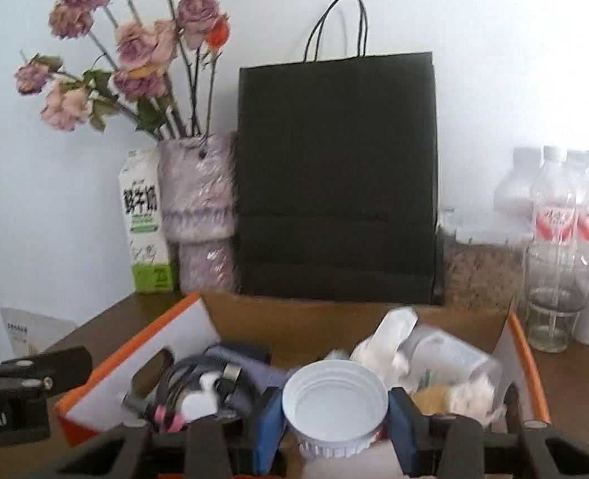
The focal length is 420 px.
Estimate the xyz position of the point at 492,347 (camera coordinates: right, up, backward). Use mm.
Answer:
(190, -101, -358)

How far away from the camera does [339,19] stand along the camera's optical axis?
54.5 centimetres

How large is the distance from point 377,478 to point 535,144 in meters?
0.48

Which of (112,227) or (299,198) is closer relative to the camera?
(299,198)

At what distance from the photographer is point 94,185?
794 mm

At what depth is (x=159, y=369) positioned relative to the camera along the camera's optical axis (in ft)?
1.18

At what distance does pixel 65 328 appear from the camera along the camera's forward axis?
0.96 m

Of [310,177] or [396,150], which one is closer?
[396,150]

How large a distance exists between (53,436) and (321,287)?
36.5 cm

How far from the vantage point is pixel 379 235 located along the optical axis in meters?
0.49

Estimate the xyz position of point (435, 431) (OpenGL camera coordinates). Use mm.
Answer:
(33, -45, -88)

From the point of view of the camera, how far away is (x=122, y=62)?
442 millimetres

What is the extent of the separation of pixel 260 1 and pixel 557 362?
0.64 metres

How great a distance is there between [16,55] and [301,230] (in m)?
0.90

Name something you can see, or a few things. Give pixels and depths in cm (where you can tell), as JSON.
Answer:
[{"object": "black paper bag", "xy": [334, 174], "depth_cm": 49.9}, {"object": "glass", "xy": [552, 309]}, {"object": "milk carton", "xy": [142, 225], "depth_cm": 63.8}, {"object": "orange cardboard box", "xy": [529, 371], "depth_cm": 25.3}, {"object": "white bottle cap", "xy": [334, 392], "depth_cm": 12.8}]

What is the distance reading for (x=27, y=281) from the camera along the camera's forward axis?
0.98m

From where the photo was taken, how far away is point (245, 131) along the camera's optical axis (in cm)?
52.9

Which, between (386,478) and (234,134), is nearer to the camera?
(386,478)
